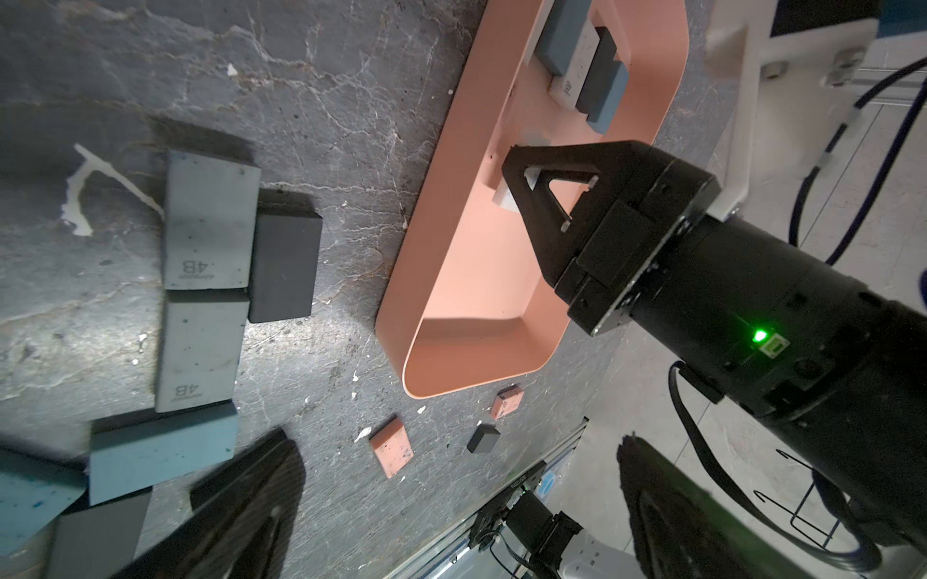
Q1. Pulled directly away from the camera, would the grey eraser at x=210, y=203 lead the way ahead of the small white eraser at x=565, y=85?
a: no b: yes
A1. a

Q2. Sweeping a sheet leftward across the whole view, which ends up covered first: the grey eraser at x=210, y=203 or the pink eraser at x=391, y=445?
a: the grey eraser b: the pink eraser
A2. b

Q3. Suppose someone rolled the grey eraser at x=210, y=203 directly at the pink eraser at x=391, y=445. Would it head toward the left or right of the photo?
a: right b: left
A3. a

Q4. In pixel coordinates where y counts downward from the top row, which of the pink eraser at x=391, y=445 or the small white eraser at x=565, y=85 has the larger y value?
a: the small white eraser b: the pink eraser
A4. b

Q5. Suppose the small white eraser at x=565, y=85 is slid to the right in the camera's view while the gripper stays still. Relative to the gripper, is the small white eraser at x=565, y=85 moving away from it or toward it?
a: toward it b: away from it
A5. b

